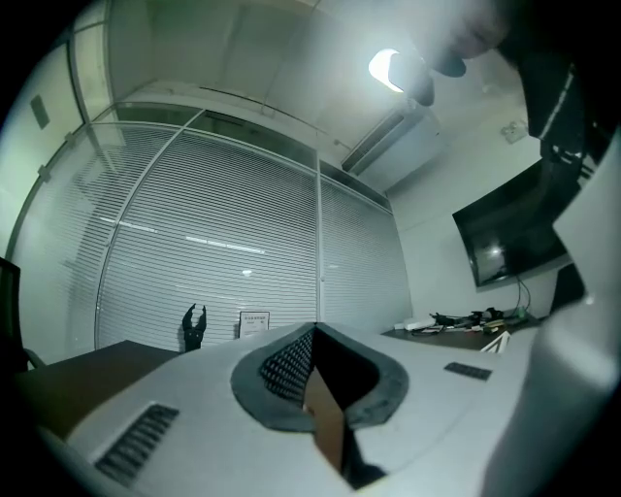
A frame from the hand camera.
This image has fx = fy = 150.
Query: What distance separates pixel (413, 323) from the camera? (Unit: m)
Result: roughly 1.00 m
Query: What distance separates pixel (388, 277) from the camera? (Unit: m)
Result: roughly 1.39 m
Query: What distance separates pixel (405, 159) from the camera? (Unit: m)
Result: roughly 1.43 m
